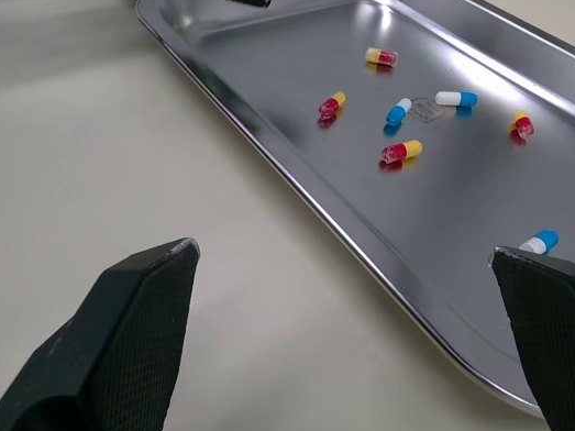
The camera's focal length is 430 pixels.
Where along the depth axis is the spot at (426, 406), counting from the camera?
About 12.5 cm

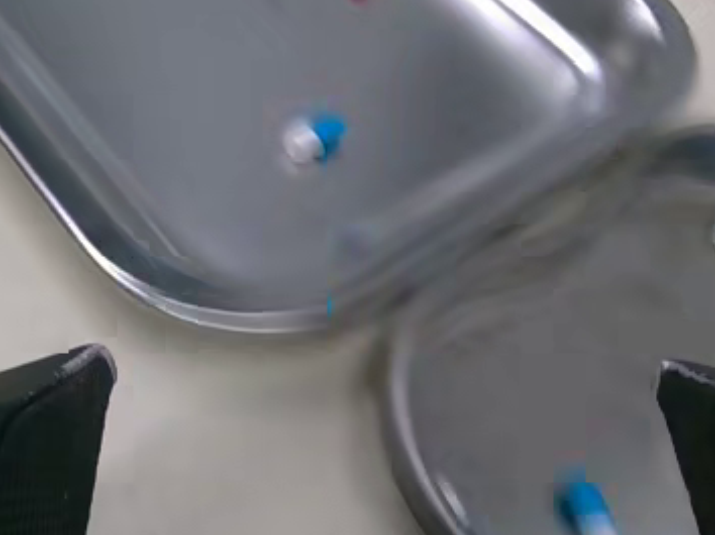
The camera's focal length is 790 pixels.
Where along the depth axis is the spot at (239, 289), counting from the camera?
About 17.0 cm

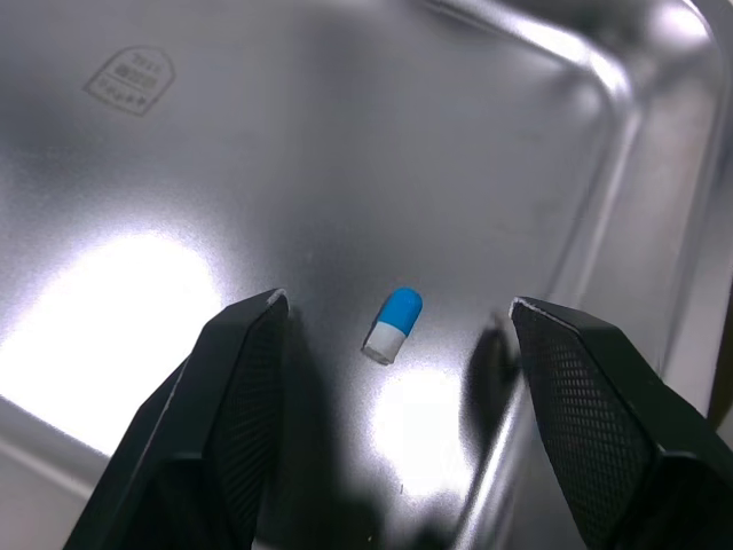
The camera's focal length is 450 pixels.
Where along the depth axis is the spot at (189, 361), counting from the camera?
About 6.8 cm

